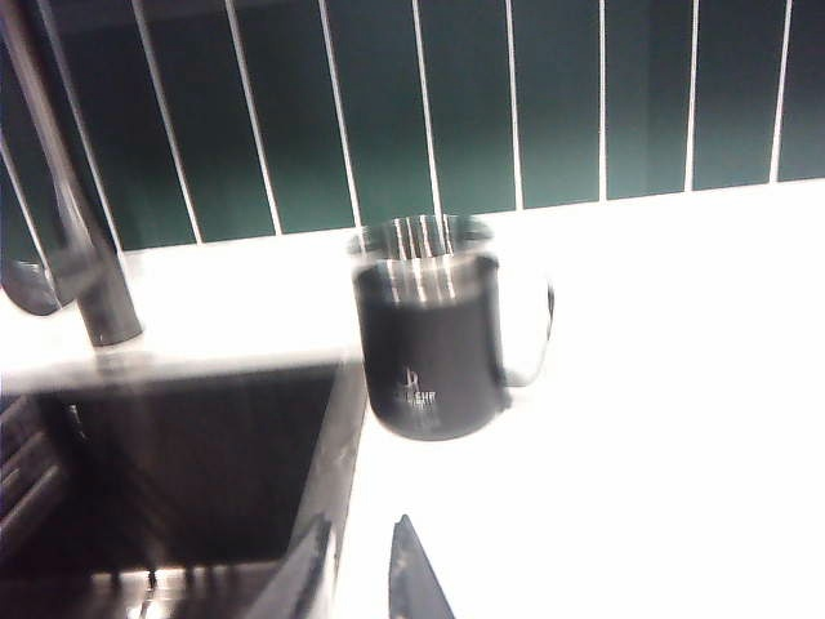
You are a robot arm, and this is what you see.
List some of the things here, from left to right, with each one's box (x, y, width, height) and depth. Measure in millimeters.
1. metal faucet: [0, 0, 142, 347], 470 mm
2. dark kitchen sink: [0, 364, 366, 255], 494 mm
3. black metal mug: [351, 215, 158, 225], 290 mm

